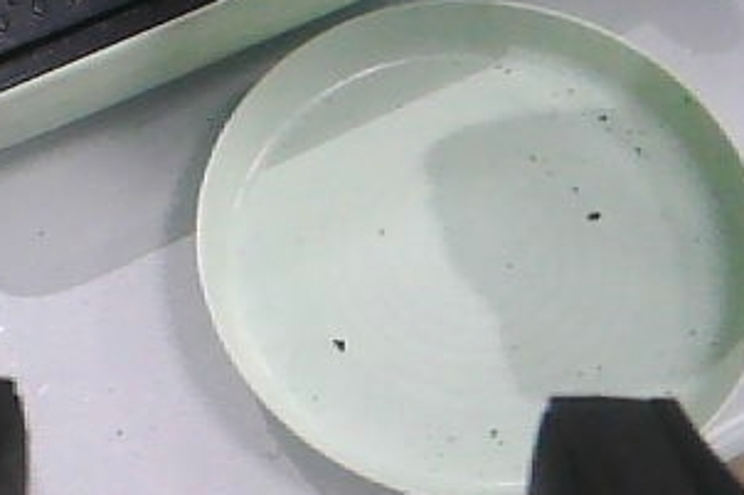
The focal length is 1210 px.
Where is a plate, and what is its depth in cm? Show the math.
Position in the image: (474, 215)
Edge pixels: (230, 354), (723, 136)
Apparent span = sqrt((723 - 230)**2 + (354 - 136)**2) = 539 px
Physical span ~ 18.6 cm
Depth = focal length * physical span / apparent span = 1210 * 18.6 / 539 = 41.8 cm
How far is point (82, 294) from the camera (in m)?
0.412
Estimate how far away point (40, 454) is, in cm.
38.7
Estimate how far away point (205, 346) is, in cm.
40.4
